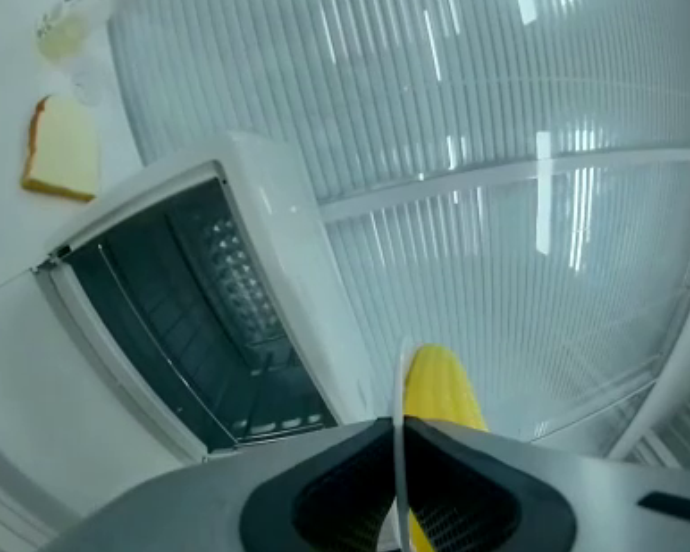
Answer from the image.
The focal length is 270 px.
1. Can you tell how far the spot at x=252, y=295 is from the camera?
Roughly 52.4 centimeters.
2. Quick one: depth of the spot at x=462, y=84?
Maybe 38.3 centimeters.
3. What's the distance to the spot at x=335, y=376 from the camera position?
Looks like 28.3 centimeters.
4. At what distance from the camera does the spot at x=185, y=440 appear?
It's about 33.3 centimeters away.
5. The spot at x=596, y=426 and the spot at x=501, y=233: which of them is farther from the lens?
The spot at x=596, y=426 is farther.
